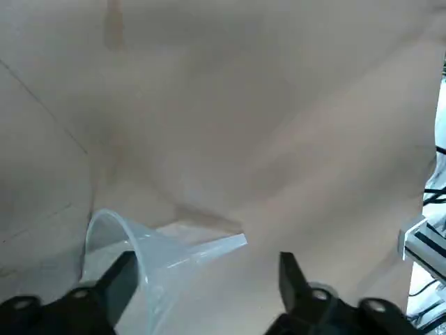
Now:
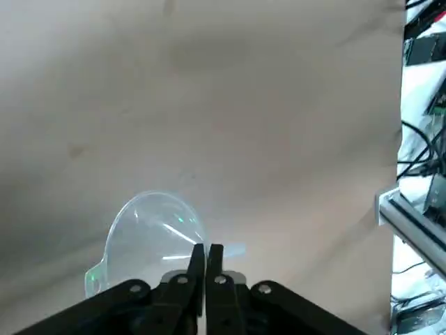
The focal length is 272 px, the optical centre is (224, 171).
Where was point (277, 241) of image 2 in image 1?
hidden
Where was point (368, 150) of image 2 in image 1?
[397, 185]
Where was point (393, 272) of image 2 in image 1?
[410, 295]
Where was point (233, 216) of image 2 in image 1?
[241, 295]
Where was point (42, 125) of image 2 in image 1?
out of view
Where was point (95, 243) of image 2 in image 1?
out of view
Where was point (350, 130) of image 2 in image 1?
[380, 168]
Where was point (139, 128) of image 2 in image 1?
[92, 224]
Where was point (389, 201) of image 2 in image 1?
[415, 235]
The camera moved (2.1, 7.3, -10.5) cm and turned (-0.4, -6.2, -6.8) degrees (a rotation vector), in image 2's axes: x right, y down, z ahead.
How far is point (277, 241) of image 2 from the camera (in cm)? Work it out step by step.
In image 1: hidden, so can't triangulate
Estimated depth ≈ 46.2 cm
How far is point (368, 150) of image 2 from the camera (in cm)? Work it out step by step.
In image 1: (397, 185)
Lens distortion: small
Corrected for the turn = (397, 185) rotated by (0.4, 6.2, 6.8) degrees = (438, 208)
Disparity in x = 438 - 368 = 70 px
Pixels from centre = 438 - 224 = 214 px
Depth = (focal length * move right - pixels from centre * move ahead) / disparity = (272 * 2.1 - 214 * (-10.5)) / 70 = (571.2 - (-2247)) / 70 = 2818.2 / 70 = 40.3 cm
